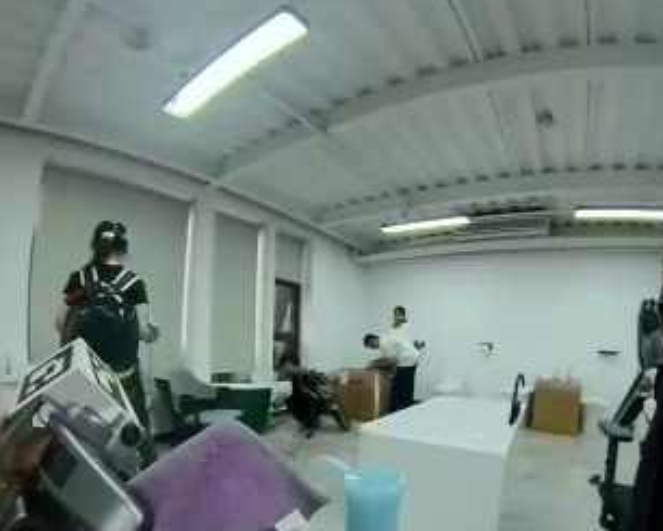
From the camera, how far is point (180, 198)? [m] About 3.626 meters.
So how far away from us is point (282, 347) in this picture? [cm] I'd estimate 480.2 centimeters.
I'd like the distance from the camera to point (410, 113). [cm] Depth: 282.9 centimeters.
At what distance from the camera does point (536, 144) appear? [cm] About 289.6 centimeters from the camera.
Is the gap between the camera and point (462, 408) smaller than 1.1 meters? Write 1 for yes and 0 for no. 0
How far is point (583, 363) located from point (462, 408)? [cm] Straight line: 280.3 centimeters.
